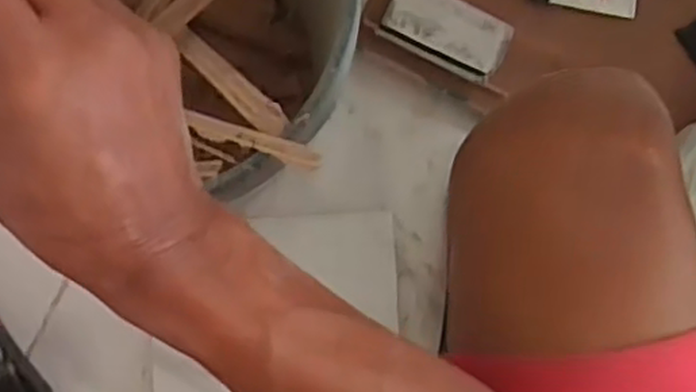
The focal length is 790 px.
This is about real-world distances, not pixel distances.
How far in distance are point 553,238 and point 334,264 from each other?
1.738 feet

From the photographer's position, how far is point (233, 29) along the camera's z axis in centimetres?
72.4

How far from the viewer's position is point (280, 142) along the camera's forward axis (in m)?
0.47

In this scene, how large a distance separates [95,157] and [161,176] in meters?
0.03

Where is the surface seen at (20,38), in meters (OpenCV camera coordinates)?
(-0.095, -0.046, 0.228)

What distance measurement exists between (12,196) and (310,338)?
0.11 m

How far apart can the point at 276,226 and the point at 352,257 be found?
0.293 ft

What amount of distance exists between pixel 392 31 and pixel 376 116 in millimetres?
108

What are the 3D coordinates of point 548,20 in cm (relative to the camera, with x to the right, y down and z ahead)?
(18.6, -16.2, 74.7)

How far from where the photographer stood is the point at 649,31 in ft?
2.45

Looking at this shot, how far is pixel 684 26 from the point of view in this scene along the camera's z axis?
2.463ft

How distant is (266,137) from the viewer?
472 millimetres

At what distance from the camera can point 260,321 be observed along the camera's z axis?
0.26m

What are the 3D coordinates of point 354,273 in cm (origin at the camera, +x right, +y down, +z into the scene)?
(0.6, 8.2, 81.2)

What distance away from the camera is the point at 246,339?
10.23 inches

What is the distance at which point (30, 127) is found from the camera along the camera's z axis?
0.23 m

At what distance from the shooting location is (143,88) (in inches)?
9.81
